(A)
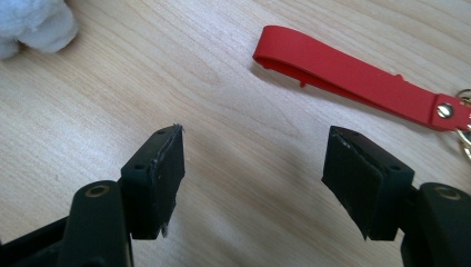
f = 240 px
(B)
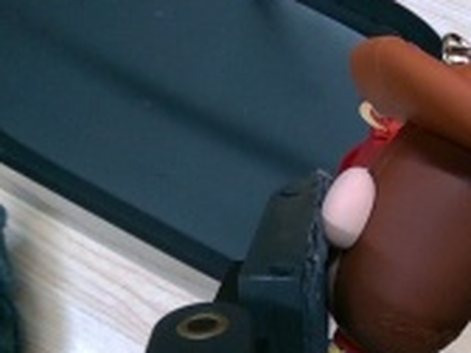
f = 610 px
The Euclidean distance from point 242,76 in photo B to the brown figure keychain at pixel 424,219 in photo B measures 24.1cm.
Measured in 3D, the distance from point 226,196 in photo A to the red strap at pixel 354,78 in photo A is 8.2cm.
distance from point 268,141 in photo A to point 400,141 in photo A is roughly 6.8cm
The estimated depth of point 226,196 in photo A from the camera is 11.6cm.
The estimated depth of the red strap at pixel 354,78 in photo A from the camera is 11.3cm.
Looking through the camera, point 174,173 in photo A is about 8.4cm away.
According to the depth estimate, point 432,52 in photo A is 12.9cm from the camera.
